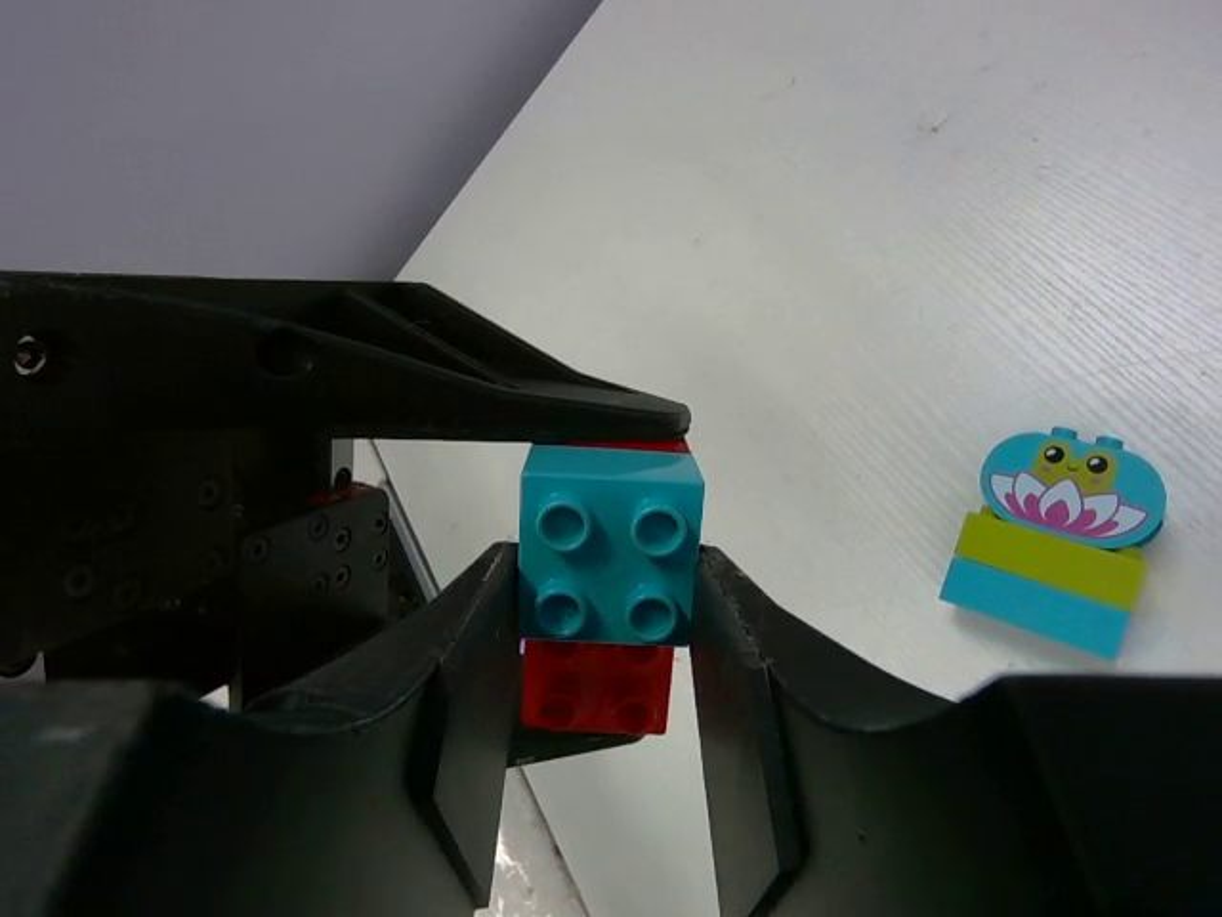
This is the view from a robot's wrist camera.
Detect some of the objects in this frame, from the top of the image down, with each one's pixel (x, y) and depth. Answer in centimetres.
1. blue frog toy brick: [1100, 493], 28.0 cm
2. green toy brick: [1112, 577], 27.3 cm

